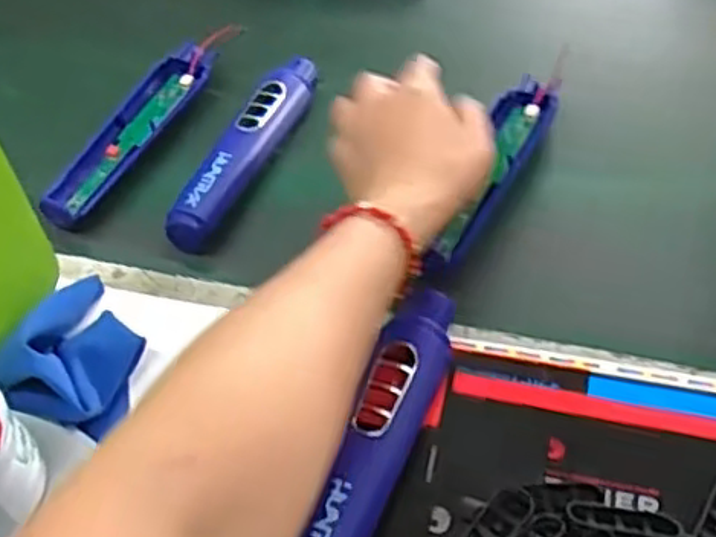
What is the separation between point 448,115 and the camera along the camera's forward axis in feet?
1.518

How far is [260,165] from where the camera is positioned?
56.6cm

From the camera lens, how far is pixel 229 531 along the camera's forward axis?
290 millimetres

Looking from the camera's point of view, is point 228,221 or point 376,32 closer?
point 228,221

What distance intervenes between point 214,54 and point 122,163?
0.369 ft

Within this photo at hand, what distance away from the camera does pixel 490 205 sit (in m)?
0.519

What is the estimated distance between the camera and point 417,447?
17.00 inches

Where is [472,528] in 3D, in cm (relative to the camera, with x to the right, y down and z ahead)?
(4.8, 10.8, 38.7)

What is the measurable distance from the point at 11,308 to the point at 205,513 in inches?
8.93

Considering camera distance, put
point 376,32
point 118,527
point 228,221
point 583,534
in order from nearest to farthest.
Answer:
point 118,527
point 583,534
point 228,221
point 376,32

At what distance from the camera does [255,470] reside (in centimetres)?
30.5

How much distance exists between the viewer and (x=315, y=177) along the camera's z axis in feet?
2.008

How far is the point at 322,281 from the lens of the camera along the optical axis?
359 mm

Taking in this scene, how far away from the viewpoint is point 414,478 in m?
0.425

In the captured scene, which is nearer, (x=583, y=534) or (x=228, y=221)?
(x=583, y=534)

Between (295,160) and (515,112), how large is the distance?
151mm

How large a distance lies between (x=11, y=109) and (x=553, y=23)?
0.438m

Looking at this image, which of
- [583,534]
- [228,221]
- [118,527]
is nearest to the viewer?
[118,527]

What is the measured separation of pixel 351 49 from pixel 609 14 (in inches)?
8.72

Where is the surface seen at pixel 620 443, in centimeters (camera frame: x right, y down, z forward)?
(12.3, 8.1, 43.0)

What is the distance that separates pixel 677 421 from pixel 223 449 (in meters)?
0.234

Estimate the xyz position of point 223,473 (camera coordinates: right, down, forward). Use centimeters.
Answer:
(-4.4, 6.6, 29.5)
